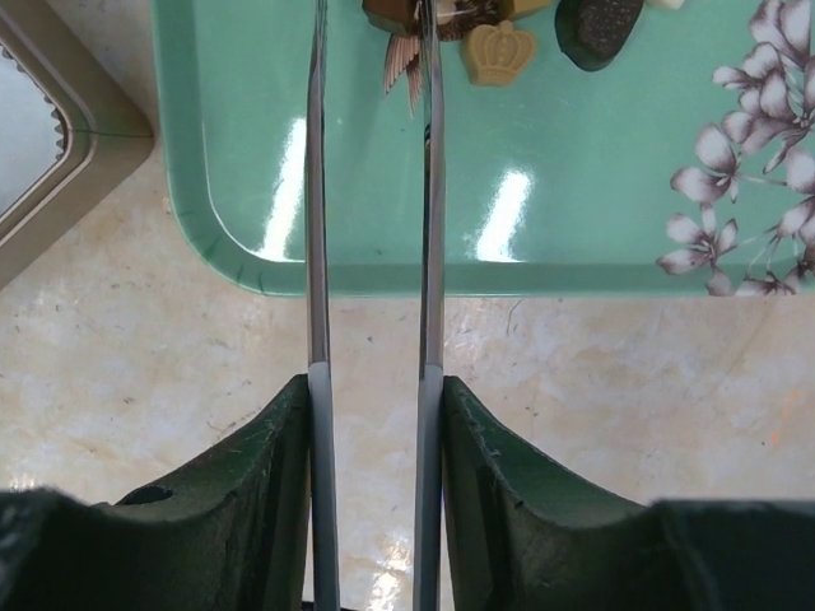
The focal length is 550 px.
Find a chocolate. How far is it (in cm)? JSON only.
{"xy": [595, 32], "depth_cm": 20.8}
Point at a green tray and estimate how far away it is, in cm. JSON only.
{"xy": [576, 222], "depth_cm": 24.5}
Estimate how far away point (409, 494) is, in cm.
28.5
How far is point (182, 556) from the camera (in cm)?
4.8
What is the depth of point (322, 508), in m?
0.120
